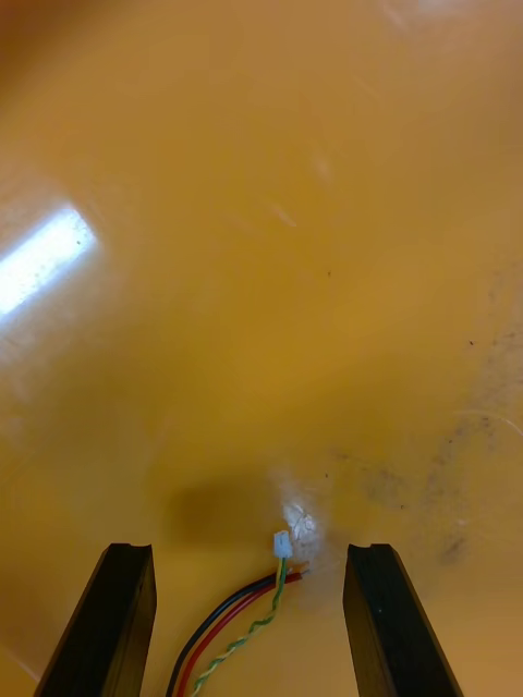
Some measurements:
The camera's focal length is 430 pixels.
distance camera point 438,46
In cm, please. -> About 7.7 centimetres.
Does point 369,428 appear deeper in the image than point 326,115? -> Yep.
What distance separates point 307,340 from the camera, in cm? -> About 9.6 centimetres.
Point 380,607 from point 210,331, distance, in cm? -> About 6.6 centimetres.
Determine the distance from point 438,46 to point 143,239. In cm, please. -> About 6.6 centimetres.
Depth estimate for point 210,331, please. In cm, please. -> About 9.6 centimetres.
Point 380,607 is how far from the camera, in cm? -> About 8.4 centimetres.
